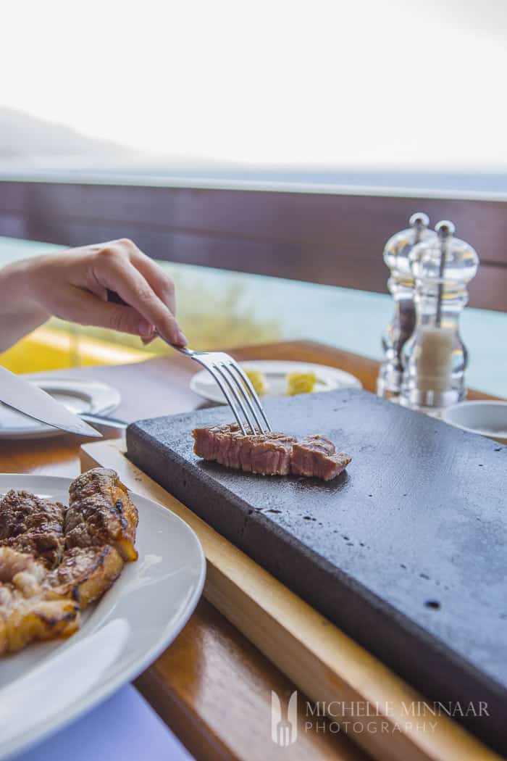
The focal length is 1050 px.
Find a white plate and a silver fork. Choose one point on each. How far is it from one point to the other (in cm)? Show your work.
White plate: pixel (277, 377), depth ≈ 98.2 cm
Silver fork: pixel (224, 382), depth ≈ 71.6 cm
Difference across the image ≈ 4.2 cm
Depth difference = 98.2 - 71.6 = 26.6 cm
Total distance = sqrt(difference across the image^2 + depth difference^2) = sqrt(4.2^2 + 26.6^2) = 26.9 cm
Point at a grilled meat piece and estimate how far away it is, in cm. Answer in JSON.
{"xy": [270, 452], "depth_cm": 63.7}
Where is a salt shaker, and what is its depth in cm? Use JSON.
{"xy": [438, 322], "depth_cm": 89.1}
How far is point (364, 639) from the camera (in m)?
0.540
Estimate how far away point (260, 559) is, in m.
0.596
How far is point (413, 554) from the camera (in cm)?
56.5
